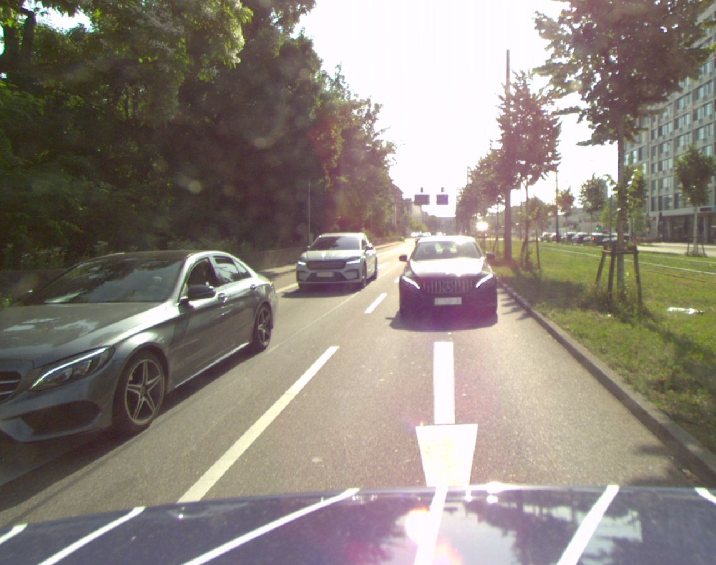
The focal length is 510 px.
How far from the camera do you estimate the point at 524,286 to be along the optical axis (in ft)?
40.3

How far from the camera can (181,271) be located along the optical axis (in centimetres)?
591

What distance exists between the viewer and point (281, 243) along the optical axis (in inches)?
1142

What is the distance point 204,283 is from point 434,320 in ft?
14.9

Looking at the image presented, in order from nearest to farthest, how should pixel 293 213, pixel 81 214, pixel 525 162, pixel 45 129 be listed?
pixel 81 214 → pixel 525 162 → pixel 45 129 → pixel 293 213

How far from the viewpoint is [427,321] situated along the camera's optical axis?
9357mm

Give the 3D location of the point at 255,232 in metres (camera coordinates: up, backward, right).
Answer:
(2.33, -23.97, -4.42)

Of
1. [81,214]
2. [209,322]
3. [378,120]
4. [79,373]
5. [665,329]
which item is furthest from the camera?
[378,120]

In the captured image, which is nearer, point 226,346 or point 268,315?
point 226,346

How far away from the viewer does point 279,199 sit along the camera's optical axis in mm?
29013

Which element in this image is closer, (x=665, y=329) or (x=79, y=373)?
(x=79, y=373)

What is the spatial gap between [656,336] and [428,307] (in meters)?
3.68

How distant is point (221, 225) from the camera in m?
22.6

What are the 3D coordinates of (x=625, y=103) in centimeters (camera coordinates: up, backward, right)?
(304, -777, 458)

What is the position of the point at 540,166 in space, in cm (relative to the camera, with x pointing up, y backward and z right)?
(411, -1686, 655)

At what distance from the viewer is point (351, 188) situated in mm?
34164

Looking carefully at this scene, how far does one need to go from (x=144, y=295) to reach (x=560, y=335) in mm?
5683

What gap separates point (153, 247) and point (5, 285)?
23.4 ft

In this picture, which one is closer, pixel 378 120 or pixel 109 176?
pixel 109 176

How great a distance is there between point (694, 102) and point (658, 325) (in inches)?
2867

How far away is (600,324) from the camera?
7585mm

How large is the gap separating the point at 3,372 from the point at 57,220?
1060 centimetres

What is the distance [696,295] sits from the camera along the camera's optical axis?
1052 cm
